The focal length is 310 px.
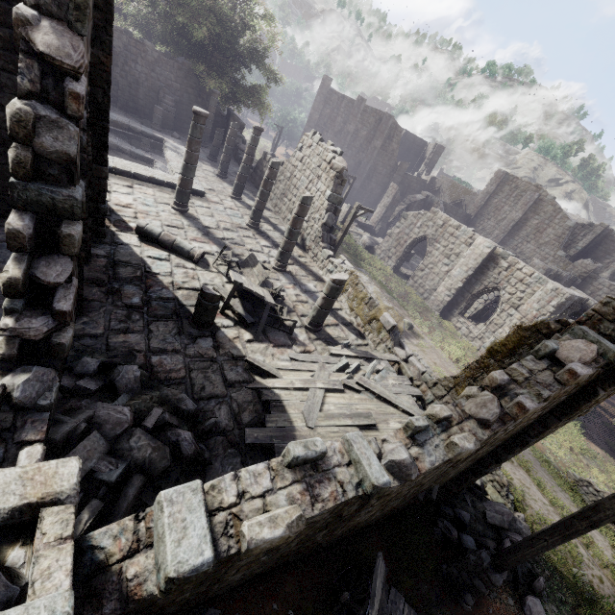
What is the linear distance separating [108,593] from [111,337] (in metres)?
5.05

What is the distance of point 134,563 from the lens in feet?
10.3

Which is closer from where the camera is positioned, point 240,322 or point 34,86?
point 34,86

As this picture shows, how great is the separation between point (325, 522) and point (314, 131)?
16.8m

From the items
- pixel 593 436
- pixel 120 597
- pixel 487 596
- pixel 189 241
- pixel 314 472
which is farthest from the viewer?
pixel 593 436

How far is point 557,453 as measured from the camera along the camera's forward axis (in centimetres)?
1447

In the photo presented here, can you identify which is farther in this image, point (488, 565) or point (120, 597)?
point (488, 565)

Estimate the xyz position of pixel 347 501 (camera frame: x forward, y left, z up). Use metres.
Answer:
(4.16, -0.54, -2.62)

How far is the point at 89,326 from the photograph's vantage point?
6863mm

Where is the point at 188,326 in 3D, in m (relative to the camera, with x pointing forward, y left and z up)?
(8.23, 3.17, -0.50)

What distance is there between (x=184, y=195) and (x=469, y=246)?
18.3 metres

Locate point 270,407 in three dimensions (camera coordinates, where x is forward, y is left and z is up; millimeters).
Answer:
(7055, 849, -2304)

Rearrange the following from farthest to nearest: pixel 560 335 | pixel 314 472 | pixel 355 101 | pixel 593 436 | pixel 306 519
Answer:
pixel 355 101
pixel 593 436
pixel 560 335
pixel 314 472
pixel 306 519

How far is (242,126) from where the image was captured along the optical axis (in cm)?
2670

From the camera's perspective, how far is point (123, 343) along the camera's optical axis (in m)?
6.90

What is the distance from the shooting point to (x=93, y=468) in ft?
14.2

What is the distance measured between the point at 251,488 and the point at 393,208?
109 ft

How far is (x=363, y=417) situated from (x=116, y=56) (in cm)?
2824

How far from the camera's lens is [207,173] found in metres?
19.5

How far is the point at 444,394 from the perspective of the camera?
9.10 m

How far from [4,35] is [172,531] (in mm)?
10147

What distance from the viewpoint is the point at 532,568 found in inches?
344

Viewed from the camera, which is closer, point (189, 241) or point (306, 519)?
point (306, 519)
